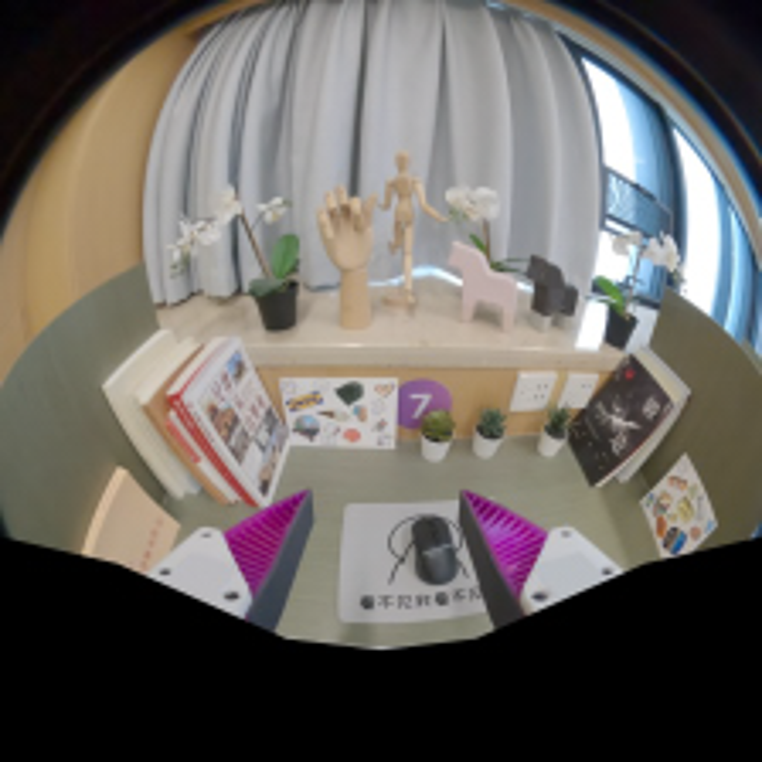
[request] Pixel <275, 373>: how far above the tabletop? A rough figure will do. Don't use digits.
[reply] Fifteen centimetres
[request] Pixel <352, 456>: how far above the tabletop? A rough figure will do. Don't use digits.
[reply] Zero centimetres
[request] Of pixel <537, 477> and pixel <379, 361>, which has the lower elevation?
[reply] Pixel <537, 477>
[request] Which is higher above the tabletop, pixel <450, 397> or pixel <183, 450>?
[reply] Pixel <183, 450>
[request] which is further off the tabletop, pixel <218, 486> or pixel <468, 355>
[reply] Pixel <468, 355>
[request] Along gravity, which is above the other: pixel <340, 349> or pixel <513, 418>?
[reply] Pixel <340, 349>
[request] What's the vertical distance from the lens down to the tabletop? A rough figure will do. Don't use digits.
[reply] Forty-three centimetres
